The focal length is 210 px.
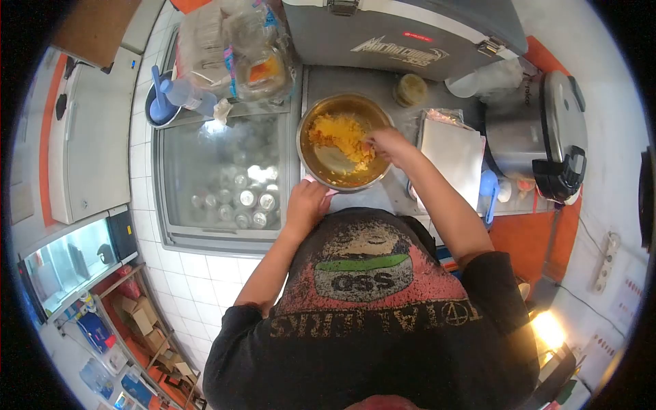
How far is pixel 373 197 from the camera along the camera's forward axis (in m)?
0.613

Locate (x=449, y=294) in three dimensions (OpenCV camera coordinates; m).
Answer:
(0.137, 0.112, 0.203)

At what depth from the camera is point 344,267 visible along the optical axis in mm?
280

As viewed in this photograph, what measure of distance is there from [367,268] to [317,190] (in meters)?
0.248

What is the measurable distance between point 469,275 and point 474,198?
45.1cm

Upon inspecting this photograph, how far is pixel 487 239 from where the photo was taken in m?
0.310

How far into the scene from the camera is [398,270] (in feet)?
0.848

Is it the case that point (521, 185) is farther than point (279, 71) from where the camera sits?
Yes

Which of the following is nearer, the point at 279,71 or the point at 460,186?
the point at 279,71

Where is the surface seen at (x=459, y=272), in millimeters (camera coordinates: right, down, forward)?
(224, 129, 309)

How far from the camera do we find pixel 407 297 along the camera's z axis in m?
0.212

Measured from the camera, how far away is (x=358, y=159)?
1.928 feet

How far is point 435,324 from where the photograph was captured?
0.558 feet

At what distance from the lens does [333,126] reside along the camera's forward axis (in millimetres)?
537

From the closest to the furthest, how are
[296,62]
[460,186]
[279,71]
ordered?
[279,71] < [296,62] < [460,186]

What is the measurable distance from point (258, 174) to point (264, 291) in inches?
18.20

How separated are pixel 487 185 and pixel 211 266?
6.315 ft

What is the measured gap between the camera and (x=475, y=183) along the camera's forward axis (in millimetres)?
605

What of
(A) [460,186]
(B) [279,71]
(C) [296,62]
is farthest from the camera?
(A) [460,186]

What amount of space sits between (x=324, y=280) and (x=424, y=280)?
127 mm

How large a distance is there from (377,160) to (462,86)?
408mm

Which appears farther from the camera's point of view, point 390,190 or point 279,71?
point 390,190

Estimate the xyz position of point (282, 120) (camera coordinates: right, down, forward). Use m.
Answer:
(-0.153, -0.237, 0.586)
